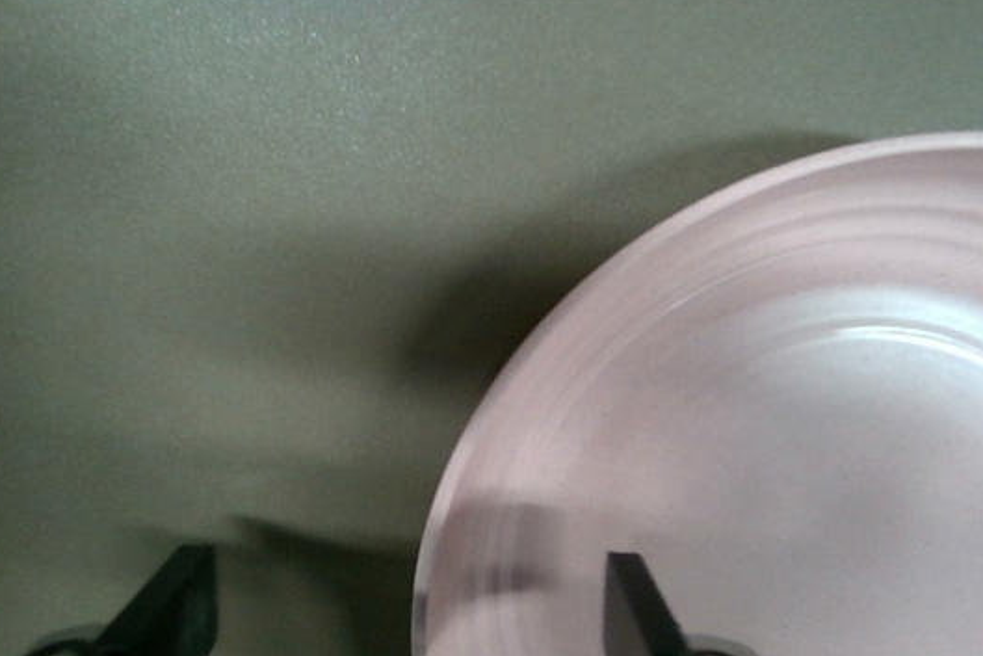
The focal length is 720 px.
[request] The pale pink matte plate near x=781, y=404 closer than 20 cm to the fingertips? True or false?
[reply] True
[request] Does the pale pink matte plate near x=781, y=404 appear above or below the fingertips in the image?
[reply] Above
